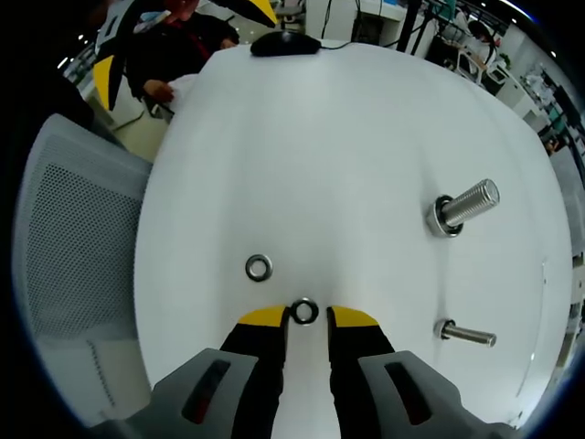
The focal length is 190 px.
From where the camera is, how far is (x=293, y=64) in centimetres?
20.0

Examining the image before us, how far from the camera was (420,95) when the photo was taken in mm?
186

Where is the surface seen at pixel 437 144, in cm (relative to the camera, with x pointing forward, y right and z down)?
(16.0, 15.1, -8.6)

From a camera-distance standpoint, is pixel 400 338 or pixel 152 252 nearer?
pixel 400 338

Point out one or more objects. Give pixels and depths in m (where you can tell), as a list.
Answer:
- small bolt (466,334)
- large bolt (462,208): 0.097 m
- white table (347,137): 0.159 m

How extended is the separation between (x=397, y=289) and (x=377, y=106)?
0.605 ft

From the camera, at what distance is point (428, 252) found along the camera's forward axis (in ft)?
0.422

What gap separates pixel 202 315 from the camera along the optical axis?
0.390 ft

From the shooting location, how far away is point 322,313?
0.119 meters

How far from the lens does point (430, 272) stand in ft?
0.408

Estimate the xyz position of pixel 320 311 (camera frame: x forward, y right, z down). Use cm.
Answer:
(12.0, 1.4, 5.8)

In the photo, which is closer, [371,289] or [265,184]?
[371,289]

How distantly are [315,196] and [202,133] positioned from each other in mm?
133

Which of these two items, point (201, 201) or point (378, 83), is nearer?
point (201, 201)

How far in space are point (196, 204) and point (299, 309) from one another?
0.374 ft

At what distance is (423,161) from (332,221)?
11.4 centimetres

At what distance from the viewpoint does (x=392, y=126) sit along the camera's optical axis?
0.539 feet

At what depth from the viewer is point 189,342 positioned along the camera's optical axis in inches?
4.41
